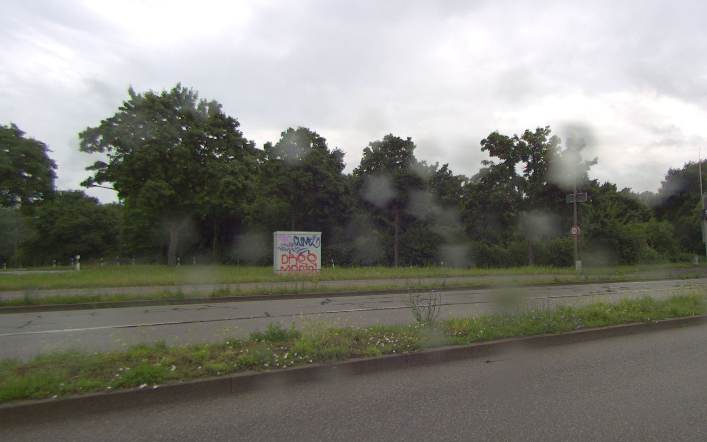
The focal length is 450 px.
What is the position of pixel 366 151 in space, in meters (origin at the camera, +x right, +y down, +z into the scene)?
(1.18, -6.04, 41.13)

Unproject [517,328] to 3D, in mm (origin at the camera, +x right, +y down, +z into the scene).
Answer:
(2386, 1497, 6326)

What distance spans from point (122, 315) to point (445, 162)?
4835cm

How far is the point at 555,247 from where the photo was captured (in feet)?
134

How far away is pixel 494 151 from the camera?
127ft

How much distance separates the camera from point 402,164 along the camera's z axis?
43514 millimetres

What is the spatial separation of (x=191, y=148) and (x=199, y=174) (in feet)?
13.9

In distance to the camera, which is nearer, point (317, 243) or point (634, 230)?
point (317, 243)

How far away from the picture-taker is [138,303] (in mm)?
12009

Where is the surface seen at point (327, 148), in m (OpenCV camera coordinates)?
(-2.79, -7.55, 49.85)

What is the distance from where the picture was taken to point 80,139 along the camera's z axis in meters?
35.1

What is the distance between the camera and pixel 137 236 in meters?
65.9

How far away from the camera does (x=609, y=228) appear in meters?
40.7

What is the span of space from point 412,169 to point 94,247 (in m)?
68.5

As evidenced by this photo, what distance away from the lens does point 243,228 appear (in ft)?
187

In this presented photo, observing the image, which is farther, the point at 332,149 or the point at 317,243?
the point at 332,149

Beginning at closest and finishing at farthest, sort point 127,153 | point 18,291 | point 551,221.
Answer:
point 18,291 → point 127,153 → point 551,221

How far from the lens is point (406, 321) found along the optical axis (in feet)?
21.9

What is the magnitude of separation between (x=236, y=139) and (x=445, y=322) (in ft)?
107

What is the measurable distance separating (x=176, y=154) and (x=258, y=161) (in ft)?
34.1

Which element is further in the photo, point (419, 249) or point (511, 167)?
point (419, 249)

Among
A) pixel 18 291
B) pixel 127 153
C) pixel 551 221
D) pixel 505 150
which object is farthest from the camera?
pixel 551 221

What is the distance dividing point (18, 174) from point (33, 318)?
41601 mm
